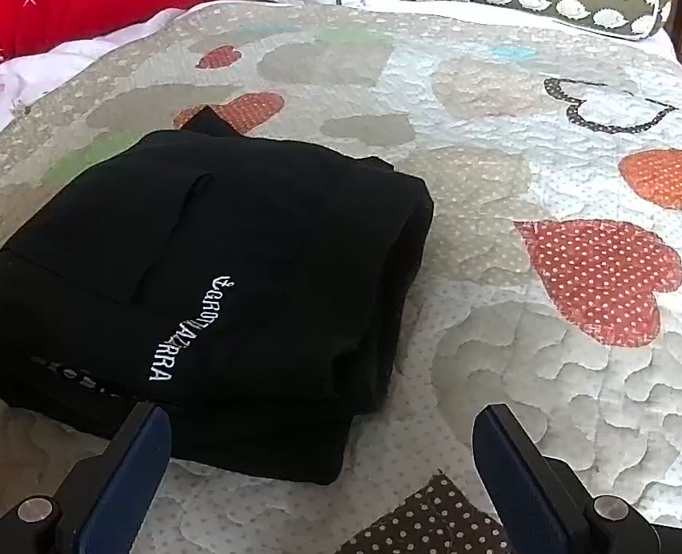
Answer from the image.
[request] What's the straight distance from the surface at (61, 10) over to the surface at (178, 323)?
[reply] The segment joining the surface at (61, 10) and the surface at (178, 323) has a length of 0.694 m.
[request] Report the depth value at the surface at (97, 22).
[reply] The surface at (97, 22) is at a depth of 0.627 m.
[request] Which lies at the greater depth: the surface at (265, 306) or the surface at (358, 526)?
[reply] Of the surface at (265, 306) and the surface at (358, 526), the camera is farther from the surface at (265, 306).
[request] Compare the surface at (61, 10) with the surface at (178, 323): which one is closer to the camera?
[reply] Between the surface at (61, 10) and the surface at (178, 323), the one more in the foreground is the surface at (178, 323).
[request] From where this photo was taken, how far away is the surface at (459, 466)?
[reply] From the viewpoint of this photo, the surface at (459, 466) is 0.168 m away.
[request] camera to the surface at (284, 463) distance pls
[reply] Along the camera's viewing axis, the surface at (284, 463) is 0.163 m out.
